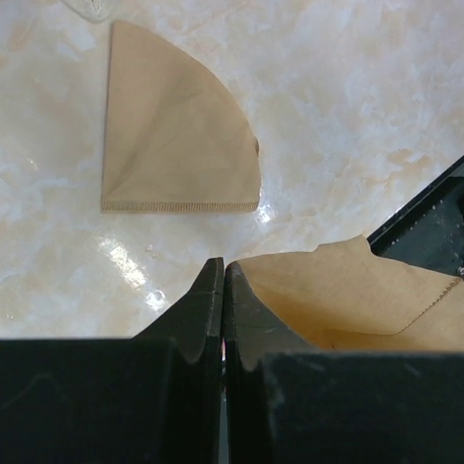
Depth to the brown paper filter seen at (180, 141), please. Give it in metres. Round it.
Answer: 0.26 metres
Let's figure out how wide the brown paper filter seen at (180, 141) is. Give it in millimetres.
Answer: 92 millimetres
